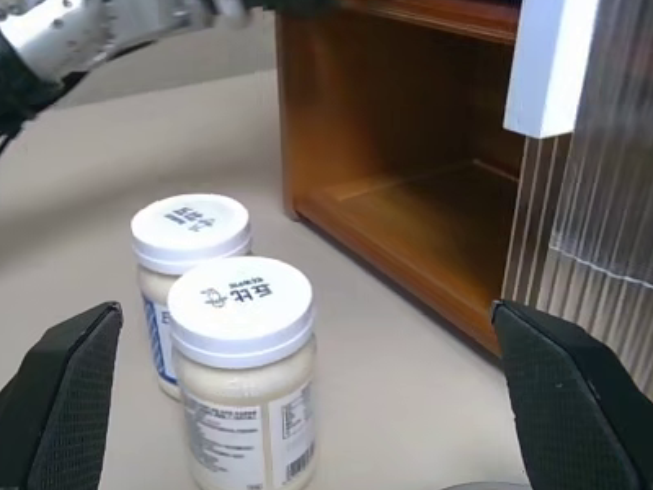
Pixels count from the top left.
**Question:** Camera distance of the spot at [343, 456]?
[A] 268 mm
[B] 575 mm
**Answer:** A

**Question:** Camera distance of the spot at [129, 451]?
[A] 269 mm
[B] 394 mm
[C] 184 mm
**Answer:** A

**Question:** Camera distance of the spot at [8, 134]?
[A] 77 mm
[B] 361 mm
[C] 167 mm
**Answer:** B

**Question:** Camera distance of the spot at [595, 185]?
[A] 802 mm
[B] 442 mm
[C] 244 mm
[D] 1455 mm
**Answer:** C

**Question:** Camera distance of the spot at [294, 72]?
[A] 789 mm
[B] 388 mm
**Answer:** B

**Question:** Camera distance of the spot at [422, 293]?
[A] 586 mm
[B] 343 mm
**Answer:** B

